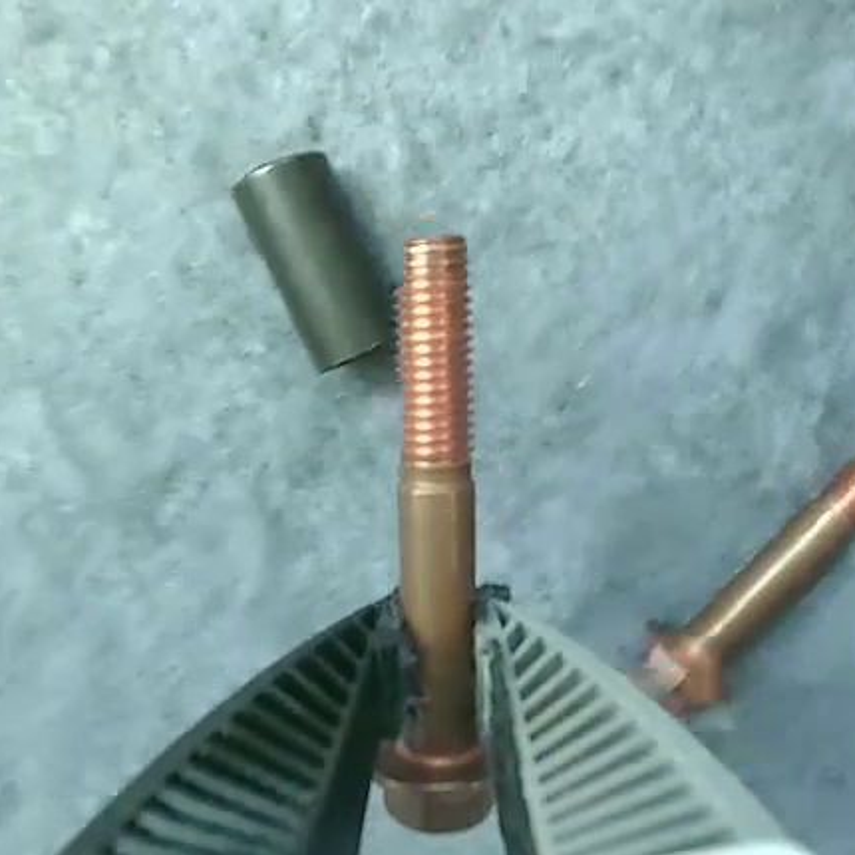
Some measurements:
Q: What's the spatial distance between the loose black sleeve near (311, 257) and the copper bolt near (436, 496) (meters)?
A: 0.058 m
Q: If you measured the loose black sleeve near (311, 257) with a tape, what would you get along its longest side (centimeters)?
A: About 3.4 cm, I think.
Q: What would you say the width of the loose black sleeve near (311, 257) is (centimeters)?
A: Looks like 1.6 cm.
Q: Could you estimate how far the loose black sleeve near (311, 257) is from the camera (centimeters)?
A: Roughly 14.7 cm.
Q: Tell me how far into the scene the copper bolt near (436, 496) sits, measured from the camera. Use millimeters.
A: Looks like 109 mm.
